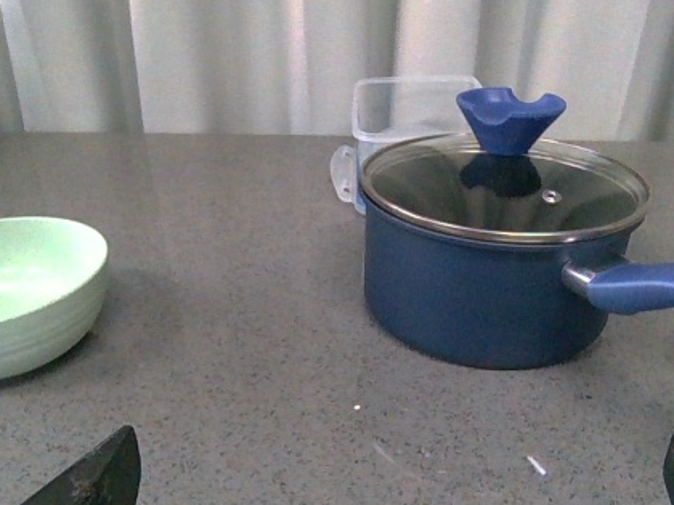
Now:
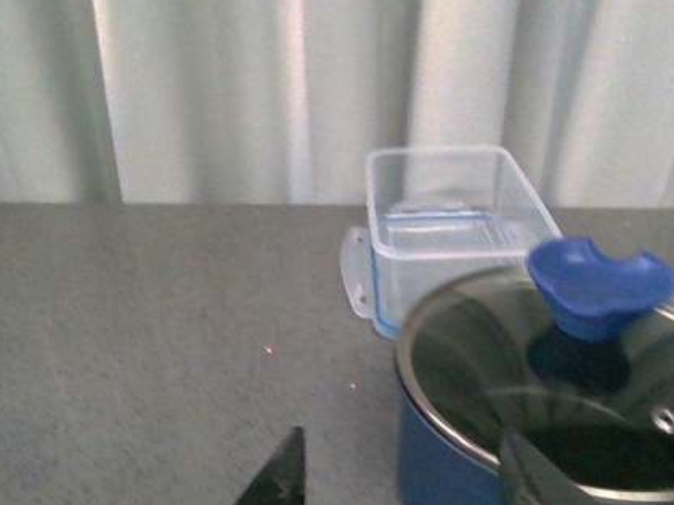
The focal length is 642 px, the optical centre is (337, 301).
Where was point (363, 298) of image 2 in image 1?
[347, 189]
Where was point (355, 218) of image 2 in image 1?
[344, 142]
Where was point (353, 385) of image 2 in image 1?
[335, 244]
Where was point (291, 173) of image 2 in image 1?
[291, 110]
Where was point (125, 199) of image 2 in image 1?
[146, 130]
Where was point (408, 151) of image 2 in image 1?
[393, 80]
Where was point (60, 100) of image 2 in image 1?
[92, 39]
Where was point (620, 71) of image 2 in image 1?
[576, 14]
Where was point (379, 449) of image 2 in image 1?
[352, 280]
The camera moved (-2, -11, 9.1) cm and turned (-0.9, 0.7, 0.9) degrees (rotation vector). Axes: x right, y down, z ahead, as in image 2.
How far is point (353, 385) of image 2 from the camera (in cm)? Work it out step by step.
Match in image 1: (335, 244)
Lens distortion: small
Corrected for the turn = (335, 244) rotated by (0.9, -0.7, -0.9) degrees = (326, 234)
Shift in y = 234 - 385 = -151 px
Pixels from centre = 234 - 301 = -67 px
Depth = (focal length * move down - pixels from centre * move ahead) / shift = (642 * (-11) - (-67) * 9.1) / (-151) = (-7062 - (-609.7)) / (-151) = -6452.3 / (-151) = 42.7 cm
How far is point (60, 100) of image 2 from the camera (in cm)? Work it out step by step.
Match in image 1: (92, 39)
Lens distortion: small
Corrected for the turn = (92, 39) rotated by (0.9, -0.7, -0.9) degrees = (77, 30)
Shift in y = 30 - 100 = -70 px
Pixels from centre = 30 - 301 = -271 px
Depth = (focal length * move down - pixels from centre * move ahead) / shift = (642 * (-11) - (-271) * 9.1) / (-70) = (-7062 - (-2466.1)) / (-70) = -4595.9 / (-70) = 65.7 cm
